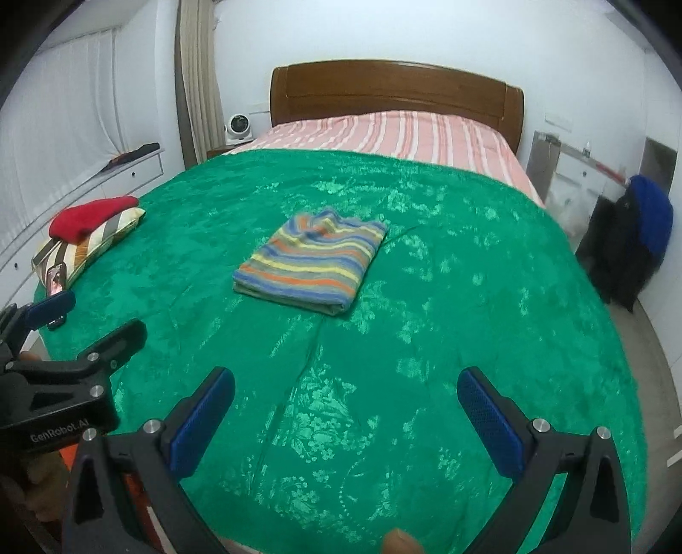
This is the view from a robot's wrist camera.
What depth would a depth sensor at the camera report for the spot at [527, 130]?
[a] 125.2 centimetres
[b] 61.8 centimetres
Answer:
a
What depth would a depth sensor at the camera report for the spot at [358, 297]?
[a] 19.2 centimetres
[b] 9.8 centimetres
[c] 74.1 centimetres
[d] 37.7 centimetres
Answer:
d
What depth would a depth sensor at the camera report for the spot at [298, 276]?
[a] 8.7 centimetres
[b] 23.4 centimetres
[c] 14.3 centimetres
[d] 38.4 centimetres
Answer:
d
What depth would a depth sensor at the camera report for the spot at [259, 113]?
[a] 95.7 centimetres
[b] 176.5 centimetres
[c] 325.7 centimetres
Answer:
b
